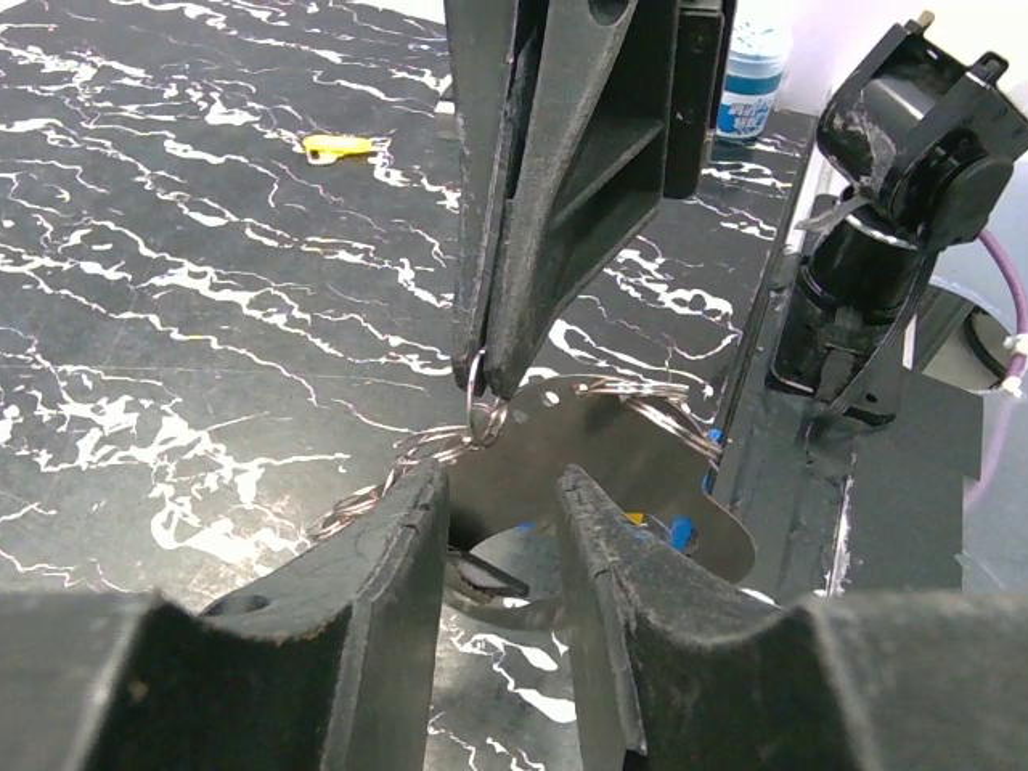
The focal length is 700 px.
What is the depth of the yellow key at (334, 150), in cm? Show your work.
Physical size ≈ 5.1 cm
Endpoints: (304, 150), (375, 150)
Size in pixels = 375 − 304 = 71 px
Distance = focal length × physical size / size in pixels = 700 × 5.1 / 71 = 50.3 cm
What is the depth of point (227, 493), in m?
0.320
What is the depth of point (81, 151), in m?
0.489
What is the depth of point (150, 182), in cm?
47.0
